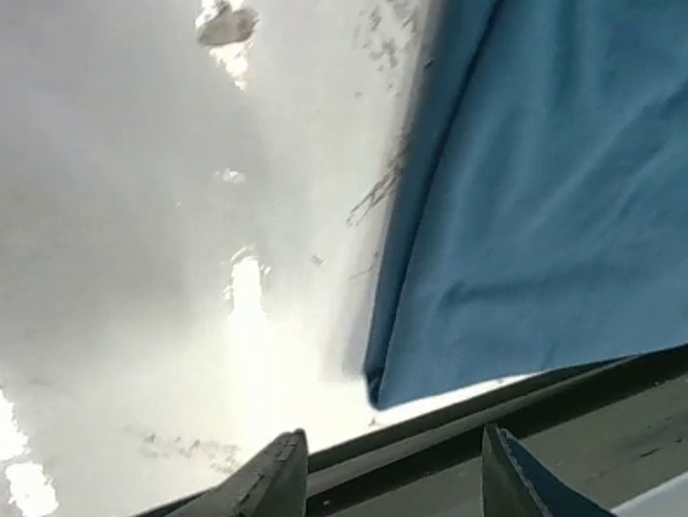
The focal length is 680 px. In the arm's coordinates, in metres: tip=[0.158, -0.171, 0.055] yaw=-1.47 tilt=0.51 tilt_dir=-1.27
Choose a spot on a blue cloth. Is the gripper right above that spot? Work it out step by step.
Blue cloth: pixel (652, 120)
Spot straight below the gripper: (300, 307)
Offset right in the image ≈ 0.099 m
Offset up in the image ≈ 0.036 m
Image right, in the arm's axes = (cos(yaw), sin(yaw)) = (cos(-1.47), sin(-1.47)) = (0.101, -0.995)
Image up, in the arm's axes = (-sin(yaw), cos(yaw)) = (0.995, 0.101)
Move = offset right * image right + offset up * image up = 0.099 * (0.101, -0.995) + 0.036 * (0.995, 0.101) = (0.046, -0.095) m
Target = tip + move = (0.158, -0.171) + (0.046, -0.095) = (0.204, -0.266) m
Length of the move = sqrt(0.046^2 + (-0.095)^2) = 0.106 m
Lined up (within 0.02 m)? 0.106 >= 0.02, so no
